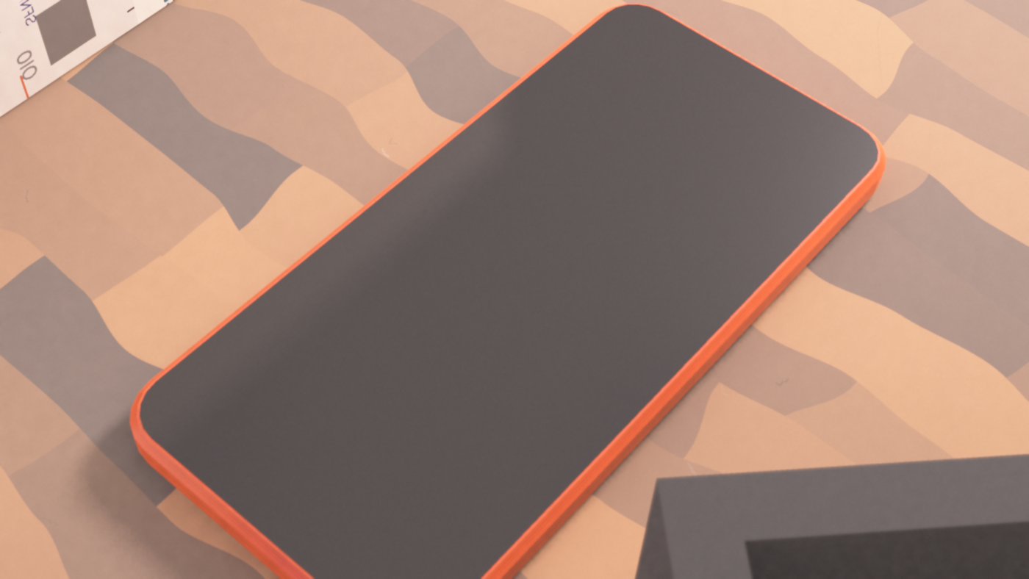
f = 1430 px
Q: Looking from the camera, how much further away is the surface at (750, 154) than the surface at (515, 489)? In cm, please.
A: Roughly 4.9 centimetres.
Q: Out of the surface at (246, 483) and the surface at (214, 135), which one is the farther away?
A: The surface at (214, 135).
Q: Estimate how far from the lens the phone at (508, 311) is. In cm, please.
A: Roughly 27.3 centimetres.
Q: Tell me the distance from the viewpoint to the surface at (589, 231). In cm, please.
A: Roughly 28.5 centimetres.
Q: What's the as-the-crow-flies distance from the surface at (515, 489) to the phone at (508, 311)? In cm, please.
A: Roughly 3.8 centimetres.
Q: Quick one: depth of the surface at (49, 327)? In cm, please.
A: Roughly 27.7 centimetres.
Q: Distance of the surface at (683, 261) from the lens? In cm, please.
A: Roughly 28.1 centimetres.
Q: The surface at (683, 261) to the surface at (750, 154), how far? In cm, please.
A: Roughly 3.3 centimetres.
